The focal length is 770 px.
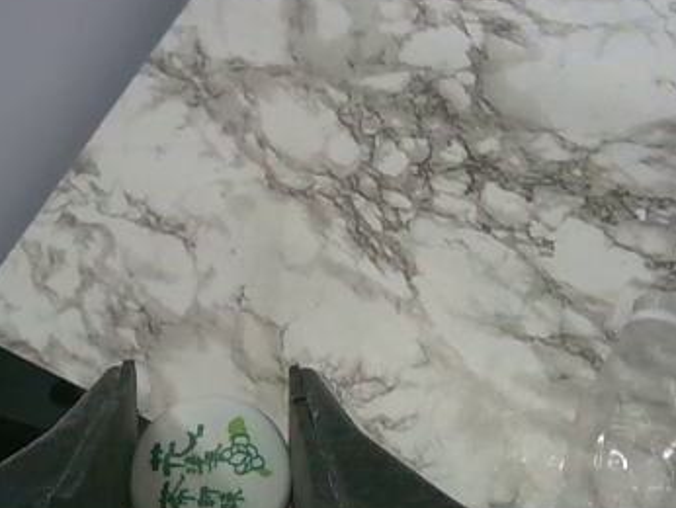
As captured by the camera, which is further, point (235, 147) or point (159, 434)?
point (235, 147)

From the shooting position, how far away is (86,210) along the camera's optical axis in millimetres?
684

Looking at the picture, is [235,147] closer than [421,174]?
No

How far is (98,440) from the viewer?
101 mm

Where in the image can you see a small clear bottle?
[639,411]

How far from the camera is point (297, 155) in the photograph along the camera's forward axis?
615mm

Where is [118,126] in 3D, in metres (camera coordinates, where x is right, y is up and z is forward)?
(-0.207, 0.121, 0.710)

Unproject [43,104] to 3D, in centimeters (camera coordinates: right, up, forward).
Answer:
(-27.9, 14.2, 70.6)

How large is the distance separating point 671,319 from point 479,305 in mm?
117

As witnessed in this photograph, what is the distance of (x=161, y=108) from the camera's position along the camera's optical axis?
697 mm

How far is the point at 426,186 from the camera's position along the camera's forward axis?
56.0cm

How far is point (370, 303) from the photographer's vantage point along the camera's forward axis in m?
0.541

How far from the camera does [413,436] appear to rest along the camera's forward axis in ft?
1.618

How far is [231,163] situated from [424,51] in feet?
0.580

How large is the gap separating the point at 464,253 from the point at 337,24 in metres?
0.243

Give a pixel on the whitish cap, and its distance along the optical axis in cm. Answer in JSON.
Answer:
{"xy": [210, 483], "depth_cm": 12.2}

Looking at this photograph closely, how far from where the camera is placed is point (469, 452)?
0.477 m

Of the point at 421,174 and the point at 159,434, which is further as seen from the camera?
the point at 421,174

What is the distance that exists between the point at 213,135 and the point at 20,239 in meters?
0.219
